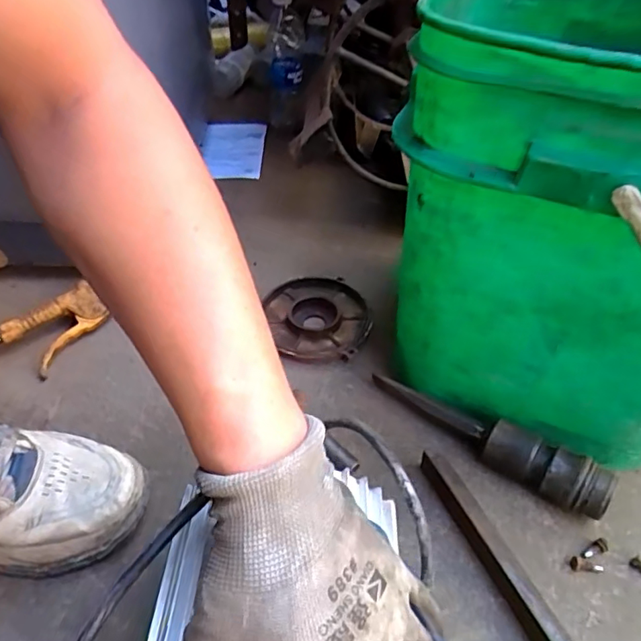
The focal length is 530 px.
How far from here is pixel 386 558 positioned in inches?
10.20

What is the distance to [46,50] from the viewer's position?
209mm

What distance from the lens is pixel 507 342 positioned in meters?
0.407

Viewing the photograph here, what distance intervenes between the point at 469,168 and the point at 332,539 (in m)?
0.222

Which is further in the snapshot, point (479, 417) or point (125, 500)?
point (479, 417)

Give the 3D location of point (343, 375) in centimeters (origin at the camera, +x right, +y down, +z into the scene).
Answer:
(2.5, 5.8, 56.5)

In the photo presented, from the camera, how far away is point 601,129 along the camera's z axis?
0.264m

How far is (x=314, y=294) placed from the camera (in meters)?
0.643

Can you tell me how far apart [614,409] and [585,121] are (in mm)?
235

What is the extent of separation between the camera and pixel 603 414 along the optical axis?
0.412 metres

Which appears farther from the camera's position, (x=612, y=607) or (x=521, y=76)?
(x=612, y=607)

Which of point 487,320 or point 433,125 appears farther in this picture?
point 487,320

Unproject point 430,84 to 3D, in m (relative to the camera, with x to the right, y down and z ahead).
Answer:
(0.064, -0.138, 0.312)

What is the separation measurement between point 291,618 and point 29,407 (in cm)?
43.7

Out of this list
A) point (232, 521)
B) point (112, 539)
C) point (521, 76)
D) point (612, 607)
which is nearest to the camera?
point (232, 521)

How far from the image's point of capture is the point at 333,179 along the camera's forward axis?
2.749 ft

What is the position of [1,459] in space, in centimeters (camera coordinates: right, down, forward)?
(-24.6, 10.7, 41.0)

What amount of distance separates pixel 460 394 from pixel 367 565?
0.255m

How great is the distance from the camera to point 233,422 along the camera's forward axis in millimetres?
236

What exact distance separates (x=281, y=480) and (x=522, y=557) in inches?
10.85

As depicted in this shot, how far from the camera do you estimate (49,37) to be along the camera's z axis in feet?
0.680

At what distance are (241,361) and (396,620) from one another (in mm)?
139

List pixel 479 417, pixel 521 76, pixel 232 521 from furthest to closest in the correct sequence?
pixel 479 417 → pixel 521 76 → pixel 232 521
